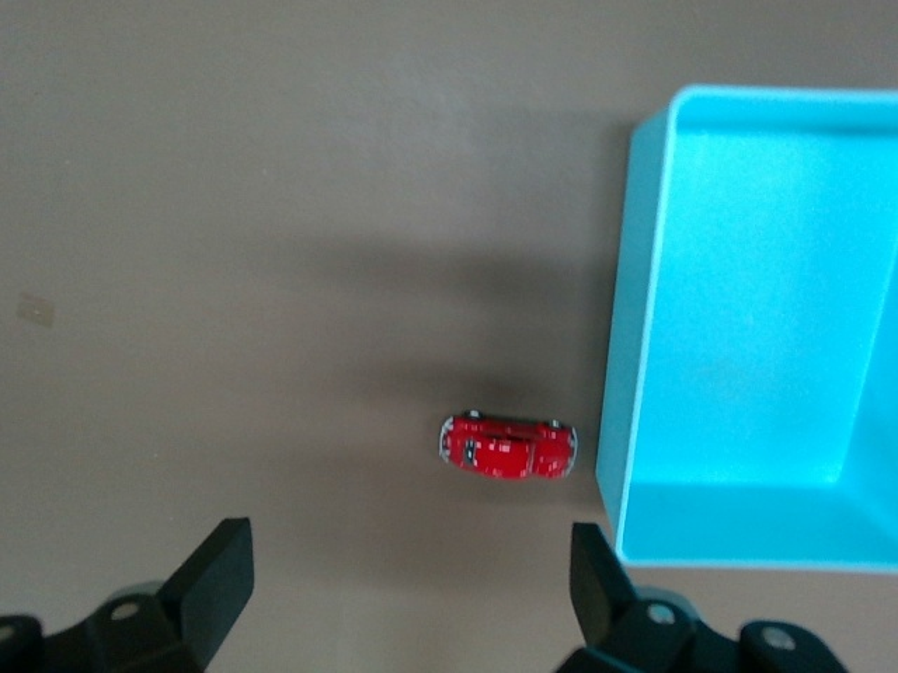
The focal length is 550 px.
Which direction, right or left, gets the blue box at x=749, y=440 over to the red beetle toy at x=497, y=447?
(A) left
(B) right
A
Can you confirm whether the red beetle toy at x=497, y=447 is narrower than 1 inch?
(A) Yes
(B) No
B
